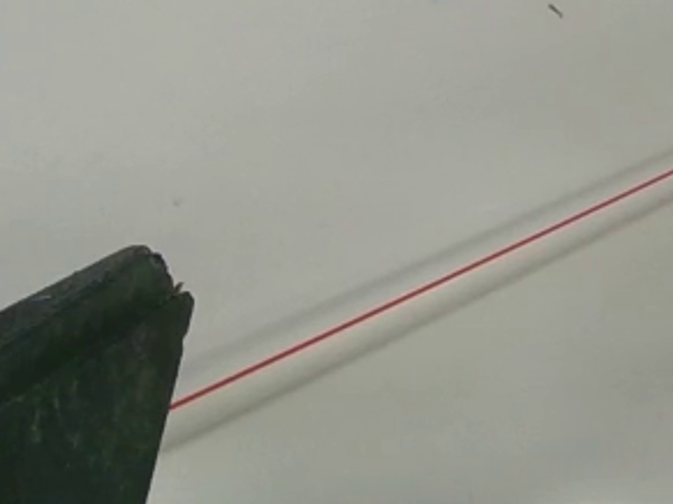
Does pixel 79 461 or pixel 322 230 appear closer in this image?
pixel 79 461

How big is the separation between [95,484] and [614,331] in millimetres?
468

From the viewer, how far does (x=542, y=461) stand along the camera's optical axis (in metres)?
0.51

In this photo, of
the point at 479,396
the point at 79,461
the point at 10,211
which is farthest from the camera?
the point at 479,396

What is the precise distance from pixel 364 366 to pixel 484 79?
20.2 cm

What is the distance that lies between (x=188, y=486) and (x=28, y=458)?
1.152ft

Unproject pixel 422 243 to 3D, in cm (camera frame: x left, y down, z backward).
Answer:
(-4.7, -0.5, -53.7)

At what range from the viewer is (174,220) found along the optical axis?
0.50 metres

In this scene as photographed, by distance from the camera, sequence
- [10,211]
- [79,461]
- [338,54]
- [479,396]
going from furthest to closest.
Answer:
[338,54] > [479,396] > [10,211] > [79,461]

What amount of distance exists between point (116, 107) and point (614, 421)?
0.30 m

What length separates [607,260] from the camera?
57.4cm

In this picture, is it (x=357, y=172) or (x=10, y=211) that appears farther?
(x=357, y=172)

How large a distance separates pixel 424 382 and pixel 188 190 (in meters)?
0.15

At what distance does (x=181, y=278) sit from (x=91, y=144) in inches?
3.10

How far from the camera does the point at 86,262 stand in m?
0.47

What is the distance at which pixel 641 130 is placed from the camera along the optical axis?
626 millimetres

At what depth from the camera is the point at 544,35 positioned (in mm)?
631

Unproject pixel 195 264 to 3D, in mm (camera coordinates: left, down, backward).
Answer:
(65, 5, -491)

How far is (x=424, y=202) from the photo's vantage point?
54.7 centimetres

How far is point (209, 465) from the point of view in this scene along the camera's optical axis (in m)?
0.46

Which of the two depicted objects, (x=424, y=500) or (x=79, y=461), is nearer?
(x=79, y=461)

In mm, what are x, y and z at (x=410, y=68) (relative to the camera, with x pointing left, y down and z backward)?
(-44, -108, -583)

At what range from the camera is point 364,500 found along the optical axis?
47.3 cm
